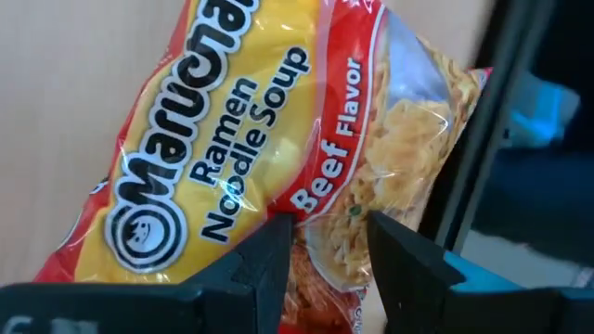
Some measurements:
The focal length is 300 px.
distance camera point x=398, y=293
approximately 7.9 cm
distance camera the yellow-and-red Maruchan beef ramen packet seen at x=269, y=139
approximately 9.0 cm
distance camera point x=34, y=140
approximately 10.9 cm
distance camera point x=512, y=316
approximately 4.2 cm
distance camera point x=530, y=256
approximately 16.8 cm
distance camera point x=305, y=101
approximately 8.9 cm
